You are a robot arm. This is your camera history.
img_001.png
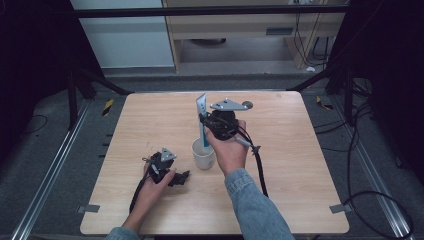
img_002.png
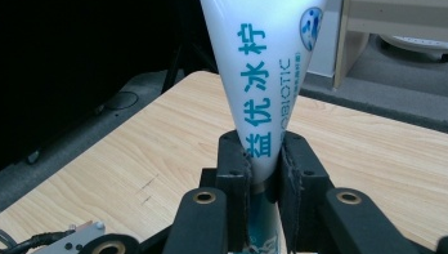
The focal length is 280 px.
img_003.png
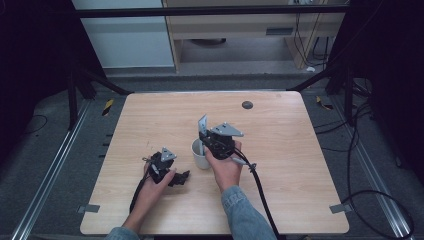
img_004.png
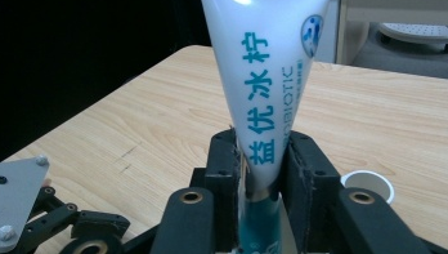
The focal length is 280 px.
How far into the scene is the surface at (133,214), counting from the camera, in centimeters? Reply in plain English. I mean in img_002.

The photo places the surface at (133,214) at a depth of 35.8 cm.

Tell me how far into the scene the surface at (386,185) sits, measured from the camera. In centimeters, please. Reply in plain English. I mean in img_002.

The surface at (386,185) is at a depth of 33.3 cm.

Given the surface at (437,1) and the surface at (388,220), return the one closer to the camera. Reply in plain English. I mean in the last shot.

Depth-wise, of the surface at (437,1) and the surface at (388,220), the nearer is the surface at (388,220).

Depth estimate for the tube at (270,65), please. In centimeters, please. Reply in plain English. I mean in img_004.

Along the camera's viewing axis, the tube at (270,65) is 7.4 cm out.

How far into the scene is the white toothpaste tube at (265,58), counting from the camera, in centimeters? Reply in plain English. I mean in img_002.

The white toothpaste tube at (265,58) appears at a camera distance of 7.5 cm.

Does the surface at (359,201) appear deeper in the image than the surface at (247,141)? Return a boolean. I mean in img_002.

False

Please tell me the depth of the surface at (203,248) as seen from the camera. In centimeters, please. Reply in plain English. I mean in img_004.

The distance from the camera to the surface at (203,248) is 5.4 cm.

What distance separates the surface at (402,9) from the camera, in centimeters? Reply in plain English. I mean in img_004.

The surface at (402,9) appears at a camera distance of 114.6 cm.

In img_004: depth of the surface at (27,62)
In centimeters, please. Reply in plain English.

From where the picture was taken, the surface at (27,62) is about 121.5 cm away.

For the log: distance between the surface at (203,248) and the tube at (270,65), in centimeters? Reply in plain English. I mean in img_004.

A string stretched from the surface at (203,248) to the tube at (270,65) would measure 4.7 cm.

